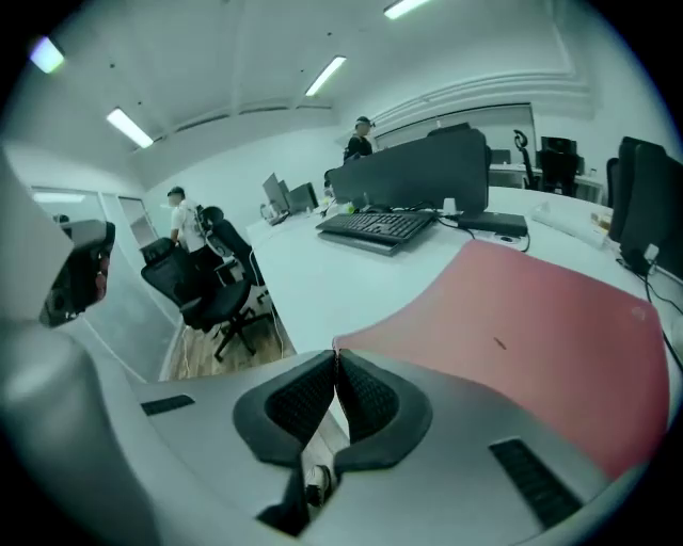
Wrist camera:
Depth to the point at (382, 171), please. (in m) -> Depth: 0.588 m.
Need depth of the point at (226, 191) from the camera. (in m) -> It's 2.846 m away.
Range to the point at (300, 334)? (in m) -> 0.247 m or so.
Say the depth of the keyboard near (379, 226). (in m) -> 0.419 m, roughly.
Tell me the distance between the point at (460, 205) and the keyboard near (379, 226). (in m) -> Around 0.282 m, point to point.
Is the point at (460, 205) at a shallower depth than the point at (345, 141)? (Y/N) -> Y
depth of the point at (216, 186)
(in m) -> It's roughly 2.697 m from the lens.
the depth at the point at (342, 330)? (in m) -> Maybe 0.232 m.
